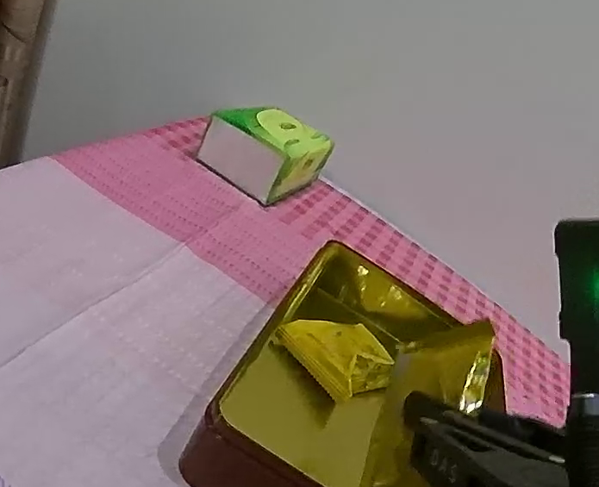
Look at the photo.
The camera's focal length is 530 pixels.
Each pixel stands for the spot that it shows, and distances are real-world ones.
the point at x=197, y=274 distance from the point at x=494, y=254 = 39.5 centimeters
further back: the point at x=188, y=352 or the point at x=197, y=274 = the point at x=197, y=274
shallower of the point at x=87, y=411 and the point at x=252, y=415 = the point at x=87, y=411
the point at x=130, y=3 → the point at x=196, y=35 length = 12.8 centimeters
the point at x=494, y=254 distance to camera = 63.0 centimeters
point-to-point distance the point at x=87, y=411–the point at x=188, y=352 = 8.6 centimeters
the point at x=130, y=3 range from camera = 70.9 centimeters
